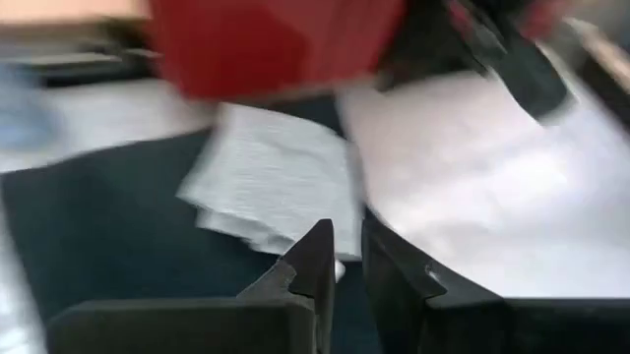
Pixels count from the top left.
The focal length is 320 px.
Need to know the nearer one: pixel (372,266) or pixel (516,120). pixel (372,266)
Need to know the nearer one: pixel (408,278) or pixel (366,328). pixel (408,278)
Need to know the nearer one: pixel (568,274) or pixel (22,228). pixel (22,228)
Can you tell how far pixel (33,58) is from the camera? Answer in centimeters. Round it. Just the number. 31
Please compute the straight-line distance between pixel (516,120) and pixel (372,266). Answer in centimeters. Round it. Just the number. 49
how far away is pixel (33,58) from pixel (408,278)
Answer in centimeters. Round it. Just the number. 42
